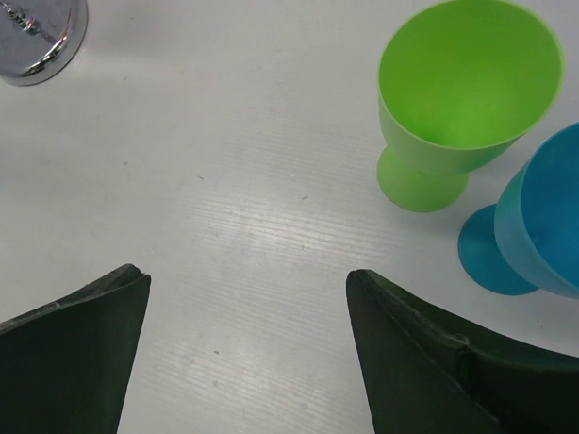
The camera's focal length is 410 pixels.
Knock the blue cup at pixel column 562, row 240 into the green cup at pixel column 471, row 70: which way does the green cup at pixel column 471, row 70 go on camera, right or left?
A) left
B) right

A

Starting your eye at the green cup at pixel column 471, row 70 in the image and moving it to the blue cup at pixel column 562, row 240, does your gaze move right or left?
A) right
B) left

A

